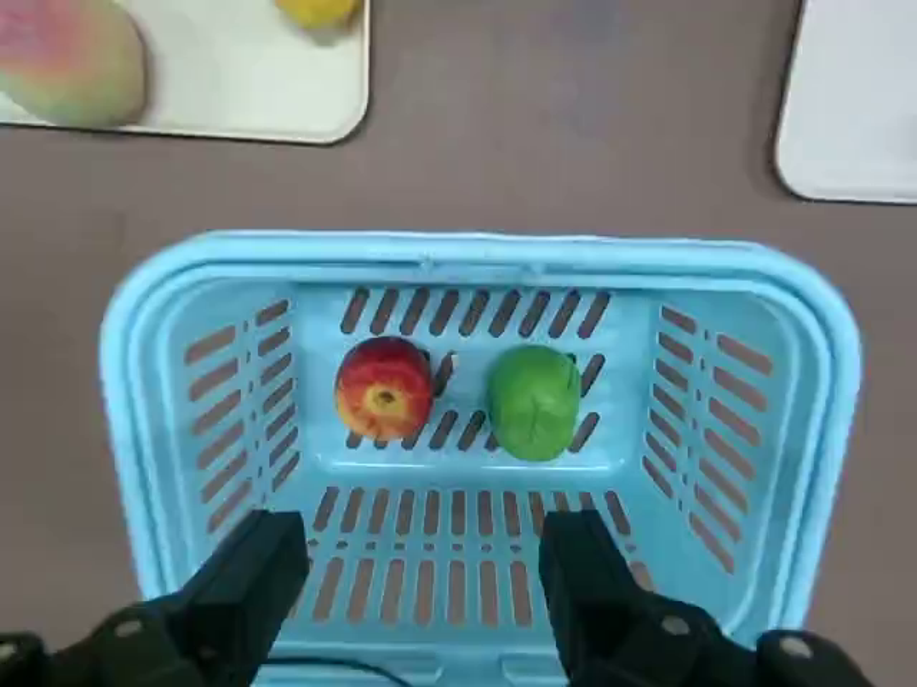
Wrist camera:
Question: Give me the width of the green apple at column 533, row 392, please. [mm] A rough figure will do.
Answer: 59 millimetres

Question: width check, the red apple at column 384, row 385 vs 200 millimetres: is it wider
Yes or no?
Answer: no

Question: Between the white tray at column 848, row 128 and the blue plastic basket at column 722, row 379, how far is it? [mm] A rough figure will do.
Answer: 205 millimetres

